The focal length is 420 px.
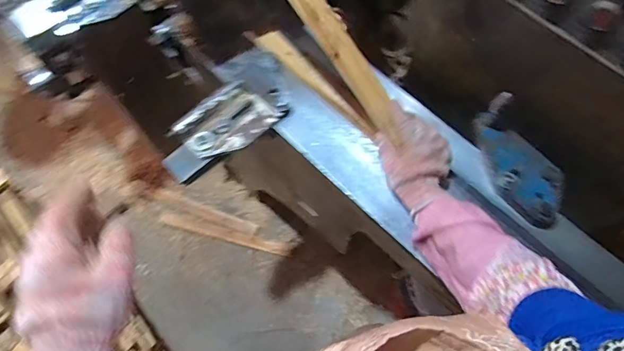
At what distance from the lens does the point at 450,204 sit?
0.579 metres

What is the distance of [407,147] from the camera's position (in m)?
0.626

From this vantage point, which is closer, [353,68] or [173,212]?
[353,68]

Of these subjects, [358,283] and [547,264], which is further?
[358,283]

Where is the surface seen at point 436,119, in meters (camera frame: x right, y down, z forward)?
(0.205, -0.092, 0.693)

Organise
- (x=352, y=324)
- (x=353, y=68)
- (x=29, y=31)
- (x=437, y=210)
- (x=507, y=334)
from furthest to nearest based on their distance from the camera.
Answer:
(x=352, y=324) > (x=29, y=31) > (x=353, y=68) > (x=437, y=210) > (x=507, y=334)

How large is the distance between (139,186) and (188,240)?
279 millimetres

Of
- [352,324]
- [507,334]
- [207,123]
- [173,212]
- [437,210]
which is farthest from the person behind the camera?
[173,212]

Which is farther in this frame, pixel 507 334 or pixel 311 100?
pixel 311 100

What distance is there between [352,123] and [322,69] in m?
0.116

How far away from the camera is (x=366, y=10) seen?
1.215 metres

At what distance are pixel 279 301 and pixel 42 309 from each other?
1.117m

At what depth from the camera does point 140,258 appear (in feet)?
4.612

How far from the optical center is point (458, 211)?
0.570 m

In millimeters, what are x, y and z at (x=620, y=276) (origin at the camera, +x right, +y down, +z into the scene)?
(421, 138, 577)

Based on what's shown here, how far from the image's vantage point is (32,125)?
1.703m

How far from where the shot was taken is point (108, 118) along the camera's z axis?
176.3 cm

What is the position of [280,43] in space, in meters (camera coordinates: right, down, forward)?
(-0.058, -0.244, 0.778)

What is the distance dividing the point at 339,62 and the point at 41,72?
656mm

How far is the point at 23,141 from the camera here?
5.587 feet

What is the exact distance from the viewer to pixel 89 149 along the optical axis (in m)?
1.584

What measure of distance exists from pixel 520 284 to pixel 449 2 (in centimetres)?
41.5

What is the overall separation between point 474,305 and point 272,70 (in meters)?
0.494
